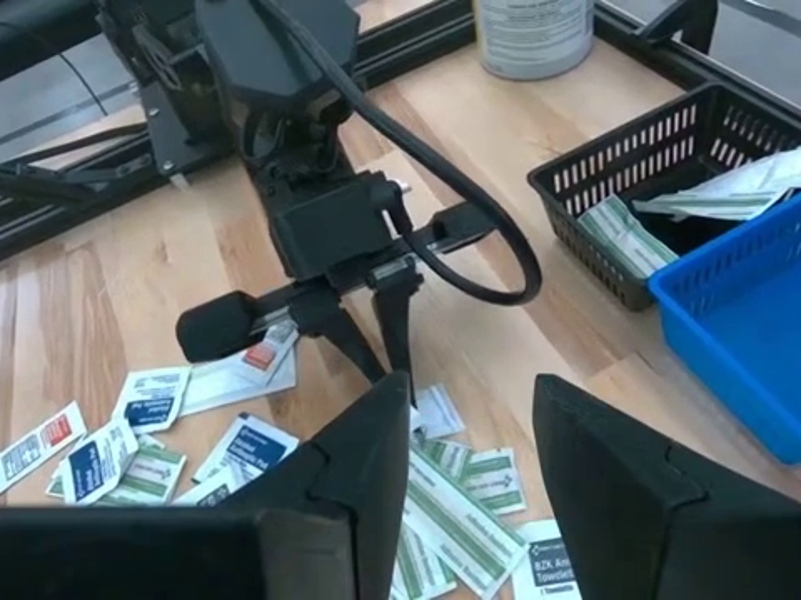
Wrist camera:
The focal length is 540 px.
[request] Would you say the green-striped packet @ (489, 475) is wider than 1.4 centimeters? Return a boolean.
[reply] True
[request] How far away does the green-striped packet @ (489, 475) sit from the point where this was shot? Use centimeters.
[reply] 29.2 centimeters or so.
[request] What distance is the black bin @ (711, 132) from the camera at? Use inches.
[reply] 14.8 inches.
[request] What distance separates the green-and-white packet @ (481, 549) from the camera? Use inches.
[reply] It's about 10.6 inches away.
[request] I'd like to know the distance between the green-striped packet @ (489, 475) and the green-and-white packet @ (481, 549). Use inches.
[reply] It's about 1.5 inches.
